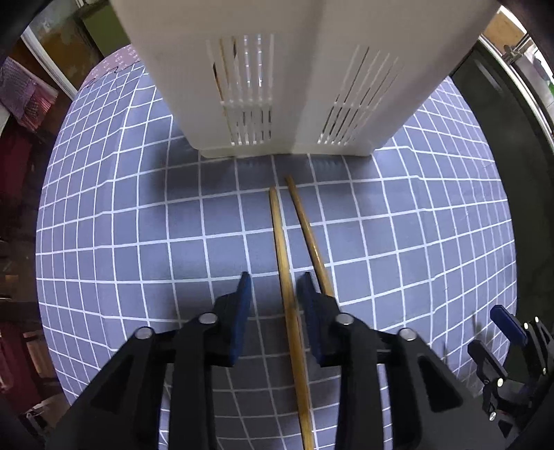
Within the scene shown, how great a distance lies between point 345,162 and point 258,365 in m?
0.15

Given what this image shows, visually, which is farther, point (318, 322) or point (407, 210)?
point (407, 210)

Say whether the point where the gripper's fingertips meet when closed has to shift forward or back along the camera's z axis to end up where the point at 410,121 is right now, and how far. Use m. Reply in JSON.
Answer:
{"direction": "forward", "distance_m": 0.029}

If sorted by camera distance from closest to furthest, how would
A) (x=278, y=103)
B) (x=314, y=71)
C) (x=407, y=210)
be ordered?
(x=314, y=71) → (x=278, y=103) → (x=407, y=210)

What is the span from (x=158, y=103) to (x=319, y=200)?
6.73 inches

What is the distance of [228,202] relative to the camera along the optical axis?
138mm

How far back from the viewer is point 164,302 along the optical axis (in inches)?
4.86

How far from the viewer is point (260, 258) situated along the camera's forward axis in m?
0.13

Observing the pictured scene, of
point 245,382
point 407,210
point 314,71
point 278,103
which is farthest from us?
point 407,210

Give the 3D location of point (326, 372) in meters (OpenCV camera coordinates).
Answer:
(0.035, 0.100, 0.118)

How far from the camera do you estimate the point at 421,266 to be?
0.13 m

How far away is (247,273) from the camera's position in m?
0.12

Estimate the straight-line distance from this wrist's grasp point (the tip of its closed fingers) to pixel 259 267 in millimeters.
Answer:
14

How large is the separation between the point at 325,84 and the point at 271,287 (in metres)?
0.12

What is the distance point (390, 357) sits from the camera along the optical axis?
0.06 meters

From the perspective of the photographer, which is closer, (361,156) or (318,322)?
(318,322)

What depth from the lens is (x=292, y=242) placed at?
134 mm

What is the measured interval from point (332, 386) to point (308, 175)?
0.15 metres

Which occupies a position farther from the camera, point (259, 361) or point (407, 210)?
point (407, 210)

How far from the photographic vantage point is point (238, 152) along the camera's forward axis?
13.5 cm

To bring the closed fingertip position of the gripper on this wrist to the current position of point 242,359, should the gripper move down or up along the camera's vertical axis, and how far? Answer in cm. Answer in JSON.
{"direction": "down", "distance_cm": 5.2}

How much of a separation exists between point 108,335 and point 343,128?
22.5 centimetres

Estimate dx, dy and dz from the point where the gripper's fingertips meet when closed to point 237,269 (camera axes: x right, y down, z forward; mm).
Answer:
(-23, -8, -1)

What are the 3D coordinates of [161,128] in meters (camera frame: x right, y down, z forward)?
(-0.096, -0.083, 0.148)

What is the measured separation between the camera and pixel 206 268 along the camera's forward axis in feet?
0.42

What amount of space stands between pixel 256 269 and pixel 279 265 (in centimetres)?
1.5

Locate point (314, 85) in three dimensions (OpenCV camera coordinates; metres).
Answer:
(0.017, -0.061, 0.076)
